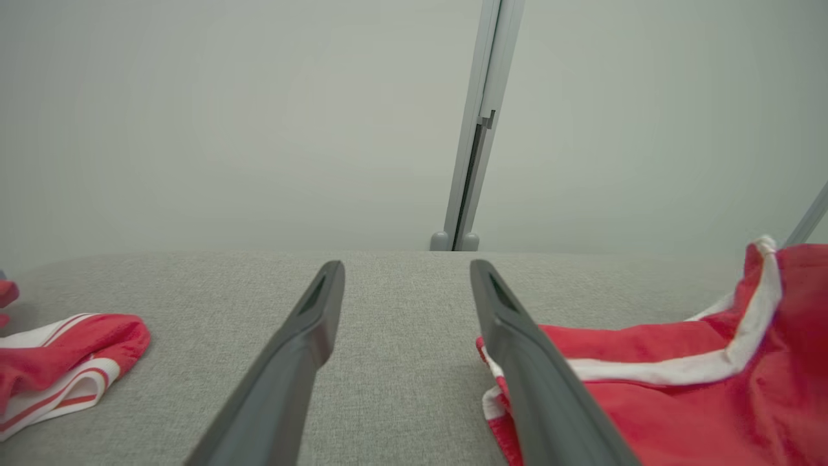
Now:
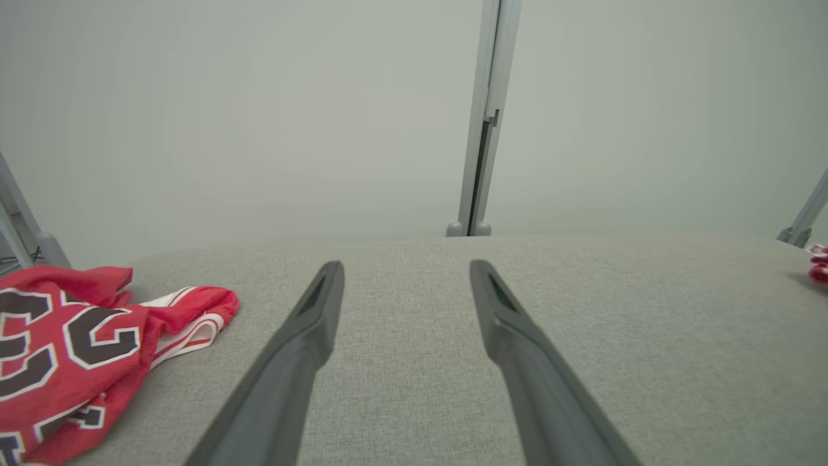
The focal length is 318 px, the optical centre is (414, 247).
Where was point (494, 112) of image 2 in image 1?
[489, 113]
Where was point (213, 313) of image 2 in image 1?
[104, 358]
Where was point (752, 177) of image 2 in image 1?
[746, 199]
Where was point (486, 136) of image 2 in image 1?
[479, 140]
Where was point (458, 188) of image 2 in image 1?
[445, 194]
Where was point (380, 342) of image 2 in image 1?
[338, 408]
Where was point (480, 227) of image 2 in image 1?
[468, 238]
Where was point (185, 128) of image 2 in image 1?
[132, 108]
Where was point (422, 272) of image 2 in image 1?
[401, 300]
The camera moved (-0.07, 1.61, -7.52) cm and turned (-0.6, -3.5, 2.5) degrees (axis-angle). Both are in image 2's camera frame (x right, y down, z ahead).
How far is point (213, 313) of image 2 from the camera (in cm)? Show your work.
Same point in image 1: (104, 358)
Lens distortion: too large to triangulate
Estimated depth ≈ 27.1 cm
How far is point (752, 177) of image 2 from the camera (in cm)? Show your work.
Same point in image 1: (746, 199)
Lens distortion: too large to triangulate
Estimated depth ≈ 81.8 cm
